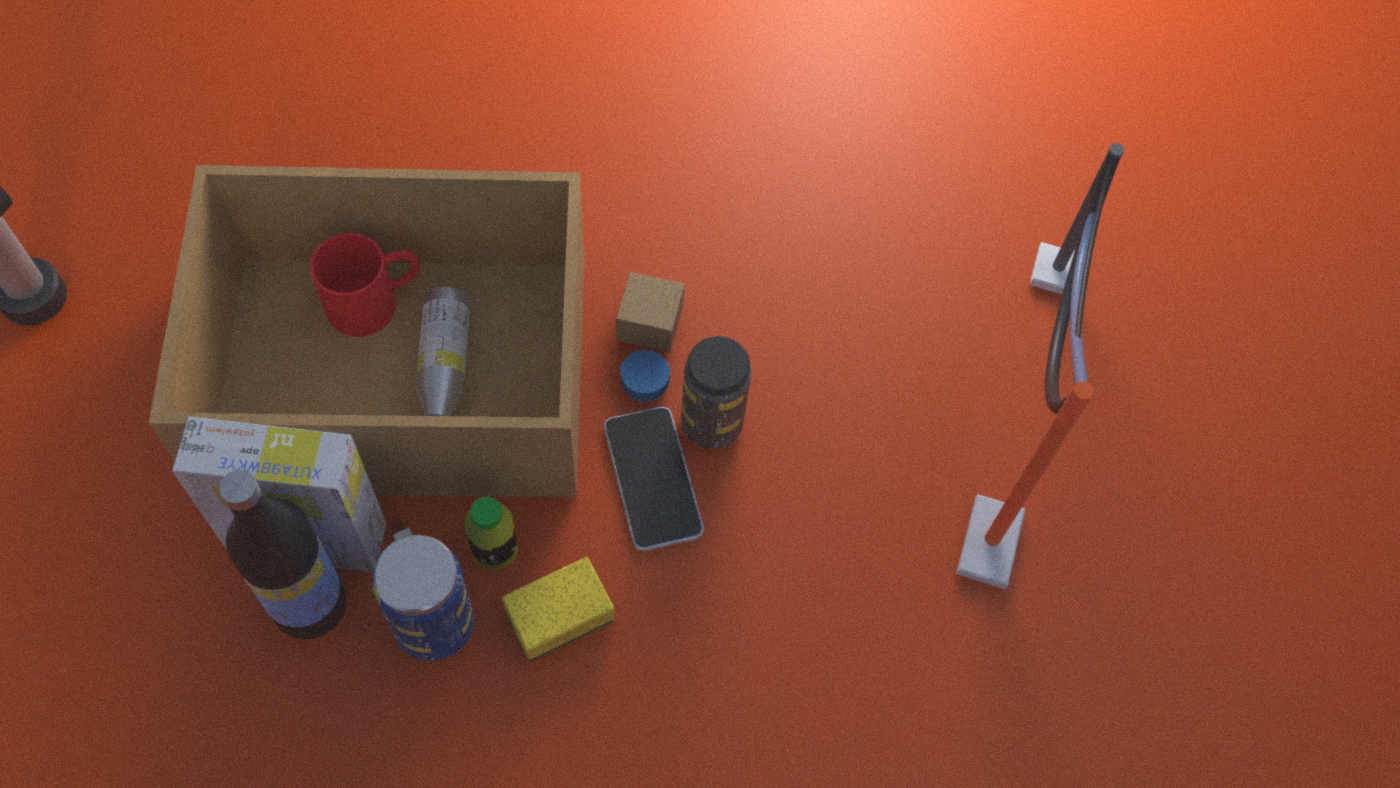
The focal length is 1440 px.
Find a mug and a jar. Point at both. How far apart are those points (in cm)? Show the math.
Mug: at (354, 272), depth: about 163.0 cm
Jar: at (423, 597), depth: about 132.2 cm
Gap in the image plane: about 35.2 cm
Depth gap = 163.0 - 132.2 = 30.8 cm
Straight-line distance = sqrt(gap in the image plane^2 + depth gap^2) = sqrt(35.2^2 + 30.8^2) = 46.8 cm
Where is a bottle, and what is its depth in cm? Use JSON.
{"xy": [442, 350], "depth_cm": 154.9}
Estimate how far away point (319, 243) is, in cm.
161.9
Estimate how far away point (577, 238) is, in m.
1.48
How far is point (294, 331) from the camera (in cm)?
161.0
